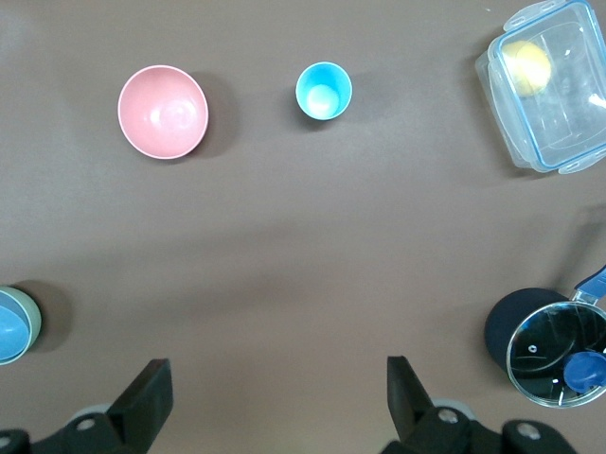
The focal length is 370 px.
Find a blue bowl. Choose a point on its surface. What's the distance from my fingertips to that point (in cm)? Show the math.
Where the fingertips would meet: pixel (281, 361), depth ≈ 16.4 cm
Blue bowl: pixel (323, 90), depth ≈ 57.1 cm
Forward = object depth - fingertip depth = 57.1 - 16.4 = 40.7 cm
Right of the fingertips ≈ 3.9 cm
Down from the fingertips ≈ -27.6 cm
Straight-line distance = √(forward² + right² + down²) = √(40.7² + 3.9² + (-27.6)²) = 49.3 cm
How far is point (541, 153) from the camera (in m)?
0.55
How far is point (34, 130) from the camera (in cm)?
60.0
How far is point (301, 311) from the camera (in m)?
0.63
